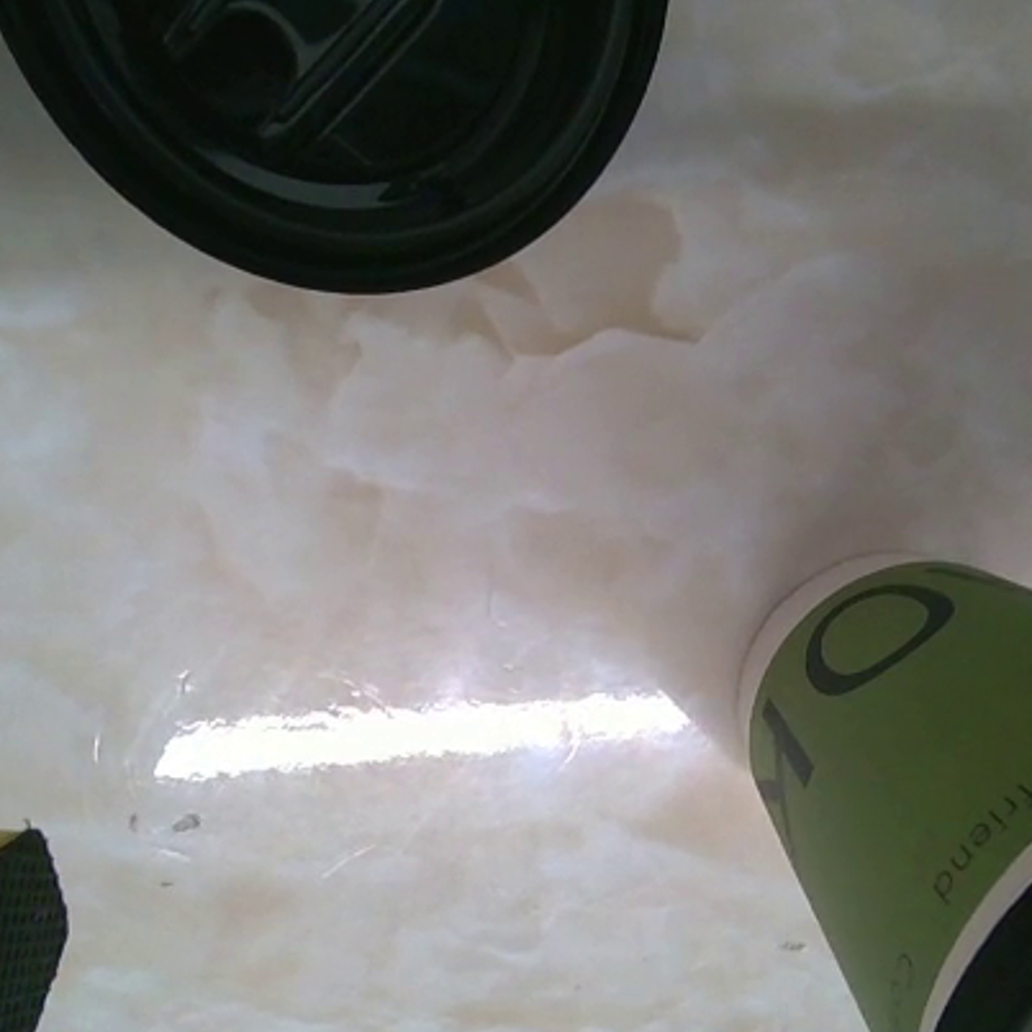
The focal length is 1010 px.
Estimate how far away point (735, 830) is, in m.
0.219
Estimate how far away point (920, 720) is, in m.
0.145
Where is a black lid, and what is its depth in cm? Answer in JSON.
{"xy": [350, 91], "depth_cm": 14.8}
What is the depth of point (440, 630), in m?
0.194
